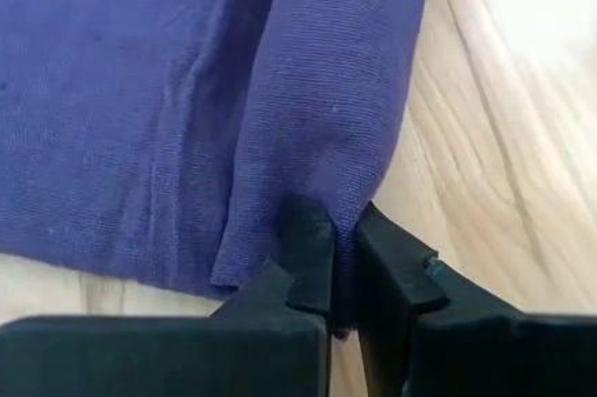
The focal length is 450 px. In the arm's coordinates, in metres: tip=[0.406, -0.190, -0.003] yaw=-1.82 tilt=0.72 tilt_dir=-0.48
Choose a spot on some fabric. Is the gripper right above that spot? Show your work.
Fabric: pixel (131, 58)
Spot straight below the gripper: (335, 232)
Gap right in the image ≈ -0.054 m
Gap up in the image ≈ 0.046 m
Image right, in the arm's axes = (cos(yaw), sin(yaw)) = (cos(-1.82), sin(-1.82)) = (-0.247, -0.969)
Image up, in the arm's axes = (-sin(yaw), cos(yaw)) = (0.969, -0.247)
Move = gap right × image right + gap up × image up = -0.054 × (-0.247, -0.969) + 0.046 × (0.969, -0.247) = (0.058, 0.041) m
New position = tip + move = (0.406, -0.190) + (0.058, 0.041) = (0.464, -0.149) m
Distance to move = √(0.058² + 0.041²) = 0.071 m
Lined up (within 0.02 m)? 0.071 ≥ 0.02, so no
